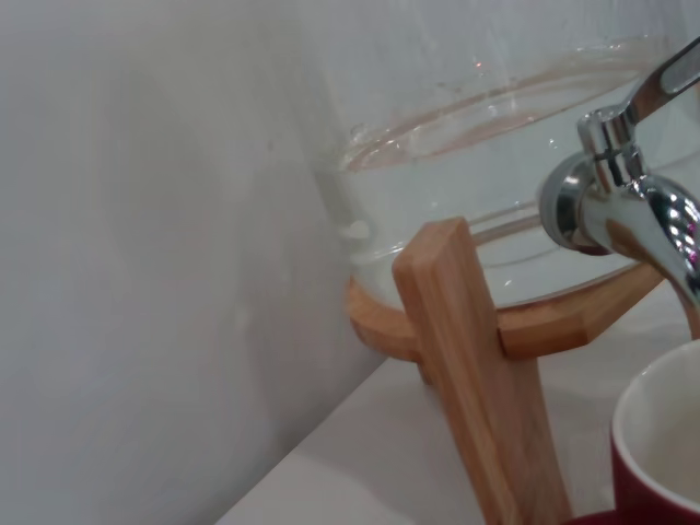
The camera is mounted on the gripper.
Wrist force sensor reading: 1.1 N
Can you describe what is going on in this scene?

A clear container partly filled with liquid sits on a wooden stand next to a plain, light-colored wall. A shiny metal tap is attached to its front, and a cup that is red outside and white inside is near the tap at the edge of the view.

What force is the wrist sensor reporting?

1.1 N

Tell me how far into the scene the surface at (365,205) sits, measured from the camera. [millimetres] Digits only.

242

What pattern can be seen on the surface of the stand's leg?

The leg shows a natural wood grain running along its length.

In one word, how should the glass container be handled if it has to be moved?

Carefully

